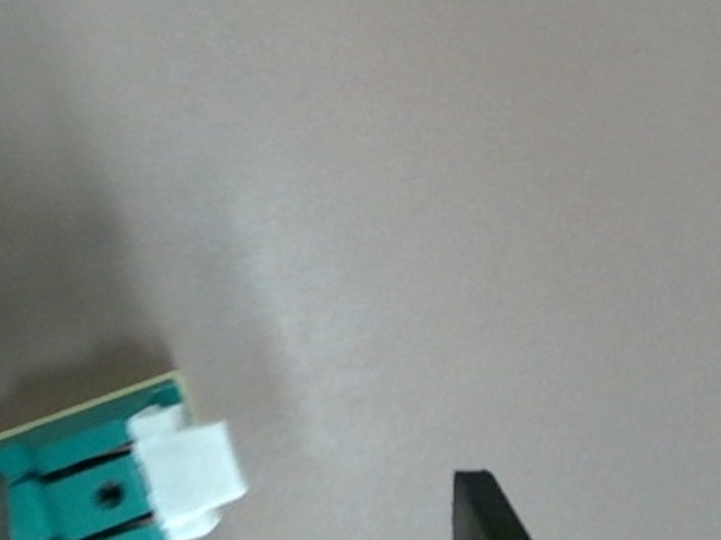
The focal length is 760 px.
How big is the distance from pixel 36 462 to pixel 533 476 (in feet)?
0.623

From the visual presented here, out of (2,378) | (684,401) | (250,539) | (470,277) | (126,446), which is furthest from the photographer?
(684,401)

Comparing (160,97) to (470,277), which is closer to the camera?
(160,97)

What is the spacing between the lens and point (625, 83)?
32.6 centimetres

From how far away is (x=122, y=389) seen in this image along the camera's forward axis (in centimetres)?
26.9

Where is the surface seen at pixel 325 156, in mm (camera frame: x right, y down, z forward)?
(-14, -44, 291)

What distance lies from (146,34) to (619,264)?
211 mm

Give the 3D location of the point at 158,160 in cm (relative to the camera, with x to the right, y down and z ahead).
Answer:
(-7.5, -4.1, 27.4)

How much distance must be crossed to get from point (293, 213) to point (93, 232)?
0.245 feet

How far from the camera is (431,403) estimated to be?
0.304 m

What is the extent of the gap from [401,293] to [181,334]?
0.282 feet

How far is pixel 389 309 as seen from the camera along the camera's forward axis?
299 mm

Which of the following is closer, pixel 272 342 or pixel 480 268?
pixel 272 342

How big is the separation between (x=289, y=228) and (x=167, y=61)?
0.078 metres

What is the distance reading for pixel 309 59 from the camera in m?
0.289

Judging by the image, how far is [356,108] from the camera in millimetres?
295

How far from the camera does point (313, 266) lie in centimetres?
29.0

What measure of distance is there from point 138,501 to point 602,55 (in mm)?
250

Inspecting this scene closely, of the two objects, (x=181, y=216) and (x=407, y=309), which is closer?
(x=181, y=216)

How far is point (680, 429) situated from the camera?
13.12 inches

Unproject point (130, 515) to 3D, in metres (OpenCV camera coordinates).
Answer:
(-0.070, 0.074, 0.229)

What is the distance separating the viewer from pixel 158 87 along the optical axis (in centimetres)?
27.4

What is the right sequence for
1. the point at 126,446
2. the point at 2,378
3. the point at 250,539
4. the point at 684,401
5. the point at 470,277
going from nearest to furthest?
the point at 126,446 → the point at 2,378 → the point at 250,539 → the point at 470,277 → the point at 684,401
